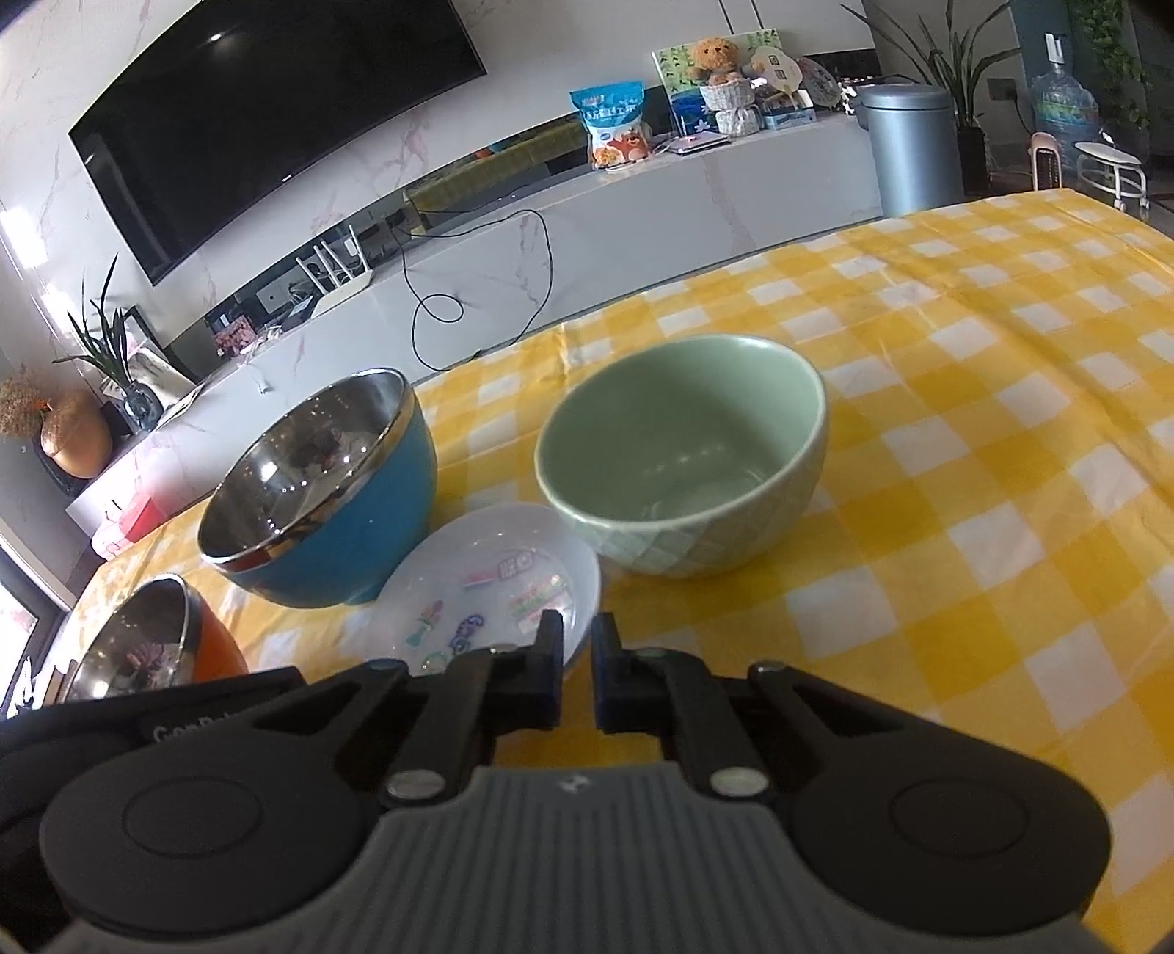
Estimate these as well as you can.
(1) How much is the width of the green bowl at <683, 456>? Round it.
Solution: 9 cm.
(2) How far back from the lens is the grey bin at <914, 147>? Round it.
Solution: 94 cm.
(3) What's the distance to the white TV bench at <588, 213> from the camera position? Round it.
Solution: 123 cm.
